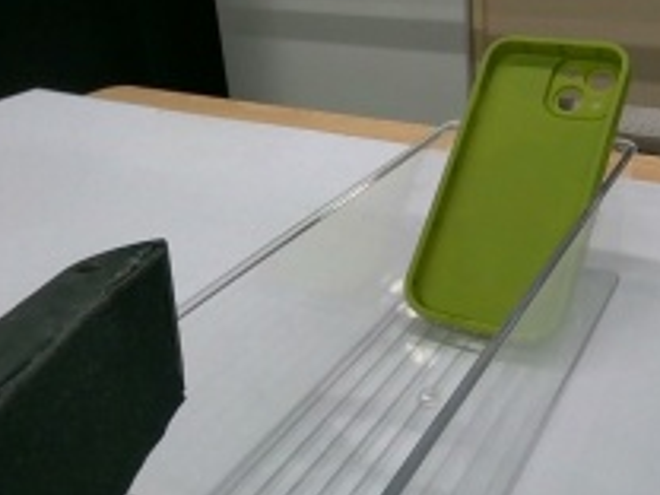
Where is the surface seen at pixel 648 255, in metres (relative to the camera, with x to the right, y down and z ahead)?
(0.171, 0.005, 0.350)

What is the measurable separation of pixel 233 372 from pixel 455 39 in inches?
56.60

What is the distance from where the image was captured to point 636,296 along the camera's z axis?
0.320 metres

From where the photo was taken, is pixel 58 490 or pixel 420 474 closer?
pixel 58 490

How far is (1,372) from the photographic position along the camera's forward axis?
6.7 cm

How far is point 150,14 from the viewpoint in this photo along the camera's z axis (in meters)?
1.639

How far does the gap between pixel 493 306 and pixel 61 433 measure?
0.826 feet

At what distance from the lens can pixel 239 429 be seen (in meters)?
0.262

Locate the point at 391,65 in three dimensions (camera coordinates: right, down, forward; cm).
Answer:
(15.6, -45.1, 168.2)

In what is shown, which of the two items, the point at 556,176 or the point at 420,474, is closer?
the point at 420,474

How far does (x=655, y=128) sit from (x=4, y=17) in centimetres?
157.7

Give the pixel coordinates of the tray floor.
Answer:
(395, 455)

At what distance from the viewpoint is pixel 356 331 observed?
1.038 ft

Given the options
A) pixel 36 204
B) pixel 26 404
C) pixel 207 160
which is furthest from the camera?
pixel 207 160

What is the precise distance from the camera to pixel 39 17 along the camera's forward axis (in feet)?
5.097

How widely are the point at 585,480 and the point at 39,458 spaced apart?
0.206m

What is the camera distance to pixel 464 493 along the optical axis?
19.6 centimetres

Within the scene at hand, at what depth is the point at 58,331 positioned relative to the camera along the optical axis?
2.89 inches
